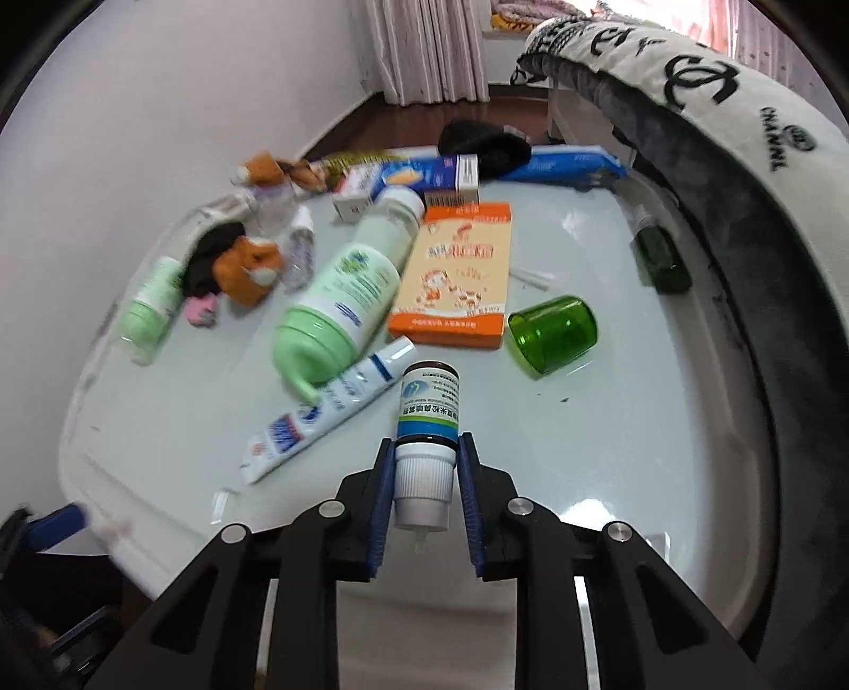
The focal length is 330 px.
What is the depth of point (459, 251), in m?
0.194
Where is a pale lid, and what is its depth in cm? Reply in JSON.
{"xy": [423, 485], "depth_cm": 10.6}
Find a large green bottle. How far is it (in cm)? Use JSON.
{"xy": [340, 298], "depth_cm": 16.2}
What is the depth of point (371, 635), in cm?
11.2
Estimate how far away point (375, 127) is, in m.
1.320
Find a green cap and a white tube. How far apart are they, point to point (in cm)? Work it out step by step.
Green cap: at (552, 335), depth ≈ 15.8 cm
White tube: at (329, 409), depth ≈ 16.1 cm
Offset in the image plane ≈ 12.1 cm
Depth offset = 16.1 − 15.8 = 0.3 cm
Total distance = √(offset in the image plane² + depth offset²) = √(12.1² + 0.3²) = 12.1 cm
